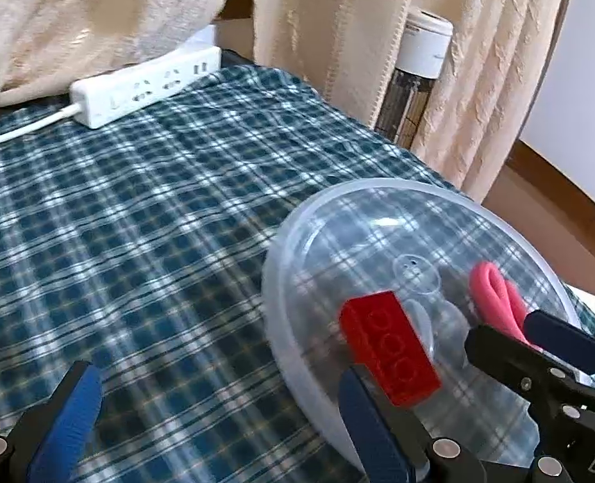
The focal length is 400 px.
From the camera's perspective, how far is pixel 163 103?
388mm

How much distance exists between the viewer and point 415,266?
0.281m

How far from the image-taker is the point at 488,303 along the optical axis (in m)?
0.245

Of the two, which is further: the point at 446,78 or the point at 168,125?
the point at 446,78

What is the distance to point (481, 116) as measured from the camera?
1.123 meters

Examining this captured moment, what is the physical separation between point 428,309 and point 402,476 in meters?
0.195

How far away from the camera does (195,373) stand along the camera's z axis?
0.190 m

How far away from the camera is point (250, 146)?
35.1 cm

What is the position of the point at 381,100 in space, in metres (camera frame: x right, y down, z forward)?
(0.135, -0.214, 0.573)

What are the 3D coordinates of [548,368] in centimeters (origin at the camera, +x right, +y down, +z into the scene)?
(10.0, 4.6, 12.5)

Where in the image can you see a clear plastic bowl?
[319, 237]

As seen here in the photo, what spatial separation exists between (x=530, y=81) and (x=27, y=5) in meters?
1.437

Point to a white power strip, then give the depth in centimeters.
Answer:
[146,93], 36.9 centimeters

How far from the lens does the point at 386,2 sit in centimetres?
45.5

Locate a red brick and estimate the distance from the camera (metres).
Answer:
(386, 350), 0.199 metres

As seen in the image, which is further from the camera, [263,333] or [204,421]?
[263,333]

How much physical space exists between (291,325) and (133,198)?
0.164 m

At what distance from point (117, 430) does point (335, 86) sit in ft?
1.768

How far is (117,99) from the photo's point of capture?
340mm

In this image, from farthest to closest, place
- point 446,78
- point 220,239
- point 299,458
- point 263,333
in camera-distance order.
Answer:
point 446,78
point 220,239
point 263,333
point 299,458
